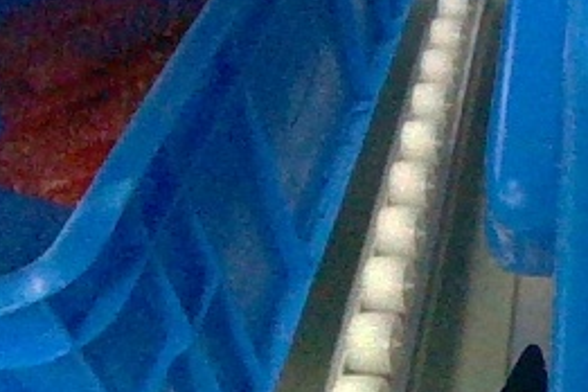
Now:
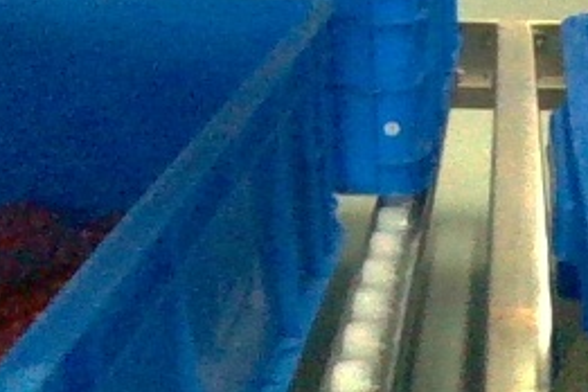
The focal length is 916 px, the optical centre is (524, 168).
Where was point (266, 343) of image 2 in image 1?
[339, 108]
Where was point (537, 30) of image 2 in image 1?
out of view
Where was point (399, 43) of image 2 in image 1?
out of view
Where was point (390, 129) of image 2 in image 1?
out of view
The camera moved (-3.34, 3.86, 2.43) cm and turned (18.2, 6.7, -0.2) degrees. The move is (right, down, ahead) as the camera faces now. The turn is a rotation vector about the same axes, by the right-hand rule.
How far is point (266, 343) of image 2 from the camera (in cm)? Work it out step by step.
Same point in image 1: (339, 108)
Lens distortion: small
With the camera's turn undone = (339, 108) rotated by (-18.2, -6.7, 0.2) degrees = (215, 406)
Parallax in y = 406 − 343 = 63 px
Pixels from centre = 406 − 168 = 238 px
Depth = (focal length × move down − pixels from centre × move ahead) ÷ parallax = (916 × 3.86 − 238 × 2.43) ÷ 63 = (3535.76 − 578.34) ÷ 63 = 2957.42 ÷ 63 = 46.9 cm
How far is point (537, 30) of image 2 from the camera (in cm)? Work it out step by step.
Same point in image 1: out of view, so can't triangulate
Estimated depth ≈ 104.8 cm
